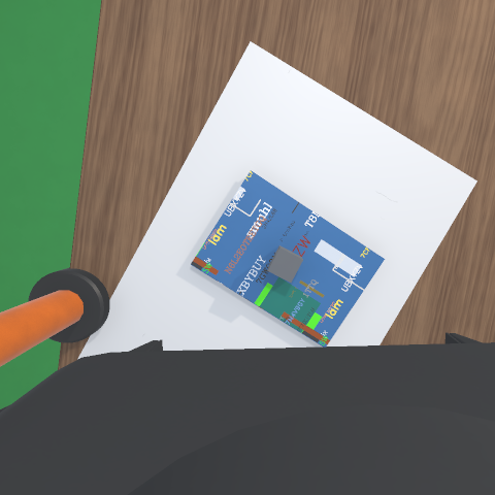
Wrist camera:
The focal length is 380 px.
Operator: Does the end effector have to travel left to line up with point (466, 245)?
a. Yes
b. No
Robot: b
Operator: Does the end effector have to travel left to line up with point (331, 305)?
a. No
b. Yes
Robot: a
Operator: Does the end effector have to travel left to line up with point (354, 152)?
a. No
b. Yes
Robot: a
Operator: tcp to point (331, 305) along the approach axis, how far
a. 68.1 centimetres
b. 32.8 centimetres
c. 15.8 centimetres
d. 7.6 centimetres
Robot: b
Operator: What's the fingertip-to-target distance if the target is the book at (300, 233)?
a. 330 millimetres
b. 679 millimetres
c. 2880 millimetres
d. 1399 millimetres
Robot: a
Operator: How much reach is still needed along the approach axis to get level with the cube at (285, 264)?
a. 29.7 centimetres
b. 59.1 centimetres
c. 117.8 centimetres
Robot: a
